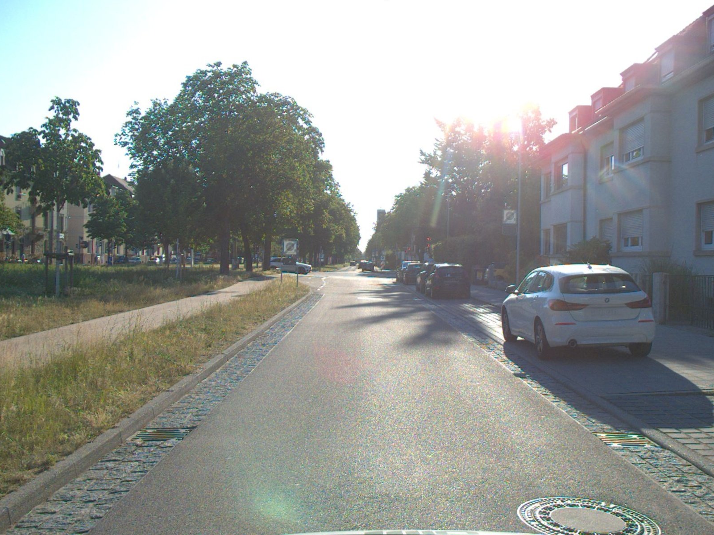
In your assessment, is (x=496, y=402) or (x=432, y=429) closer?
(x=432, y=429)

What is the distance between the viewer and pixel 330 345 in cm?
1244

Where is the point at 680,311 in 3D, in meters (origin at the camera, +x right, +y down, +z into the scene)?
(8.66, 1.12, 18.97)

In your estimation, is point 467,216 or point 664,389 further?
point 467,216

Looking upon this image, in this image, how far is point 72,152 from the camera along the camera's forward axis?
64.3 ft

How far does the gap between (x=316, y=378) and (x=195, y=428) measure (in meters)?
2.68

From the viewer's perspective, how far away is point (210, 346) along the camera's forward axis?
38.3 feet

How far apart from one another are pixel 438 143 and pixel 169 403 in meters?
62.6

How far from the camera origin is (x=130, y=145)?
4111 cm

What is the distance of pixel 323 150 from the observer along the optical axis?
6039cm

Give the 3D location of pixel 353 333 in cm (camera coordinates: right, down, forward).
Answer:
(-7, 127, 1454)

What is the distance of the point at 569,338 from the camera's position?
35.9ft

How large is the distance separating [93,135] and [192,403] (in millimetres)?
14237

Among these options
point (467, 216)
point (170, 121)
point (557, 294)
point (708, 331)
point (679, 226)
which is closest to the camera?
point (557, 294)

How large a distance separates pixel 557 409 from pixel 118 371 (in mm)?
5041

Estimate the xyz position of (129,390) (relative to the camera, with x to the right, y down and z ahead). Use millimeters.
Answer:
(-2402, 1236, 7705)

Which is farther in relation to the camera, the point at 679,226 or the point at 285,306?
the point at 679,226

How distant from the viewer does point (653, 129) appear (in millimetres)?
23706

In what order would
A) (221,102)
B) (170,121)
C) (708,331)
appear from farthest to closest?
(170,121) > (221,102) > (708,331)

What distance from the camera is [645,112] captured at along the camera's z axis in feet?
79.4

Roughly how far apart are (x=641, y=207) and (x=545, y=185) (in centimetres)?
1653

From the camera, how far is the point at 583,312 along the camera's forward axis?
1099 centimetres

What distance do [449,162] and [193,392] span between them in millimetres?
59527
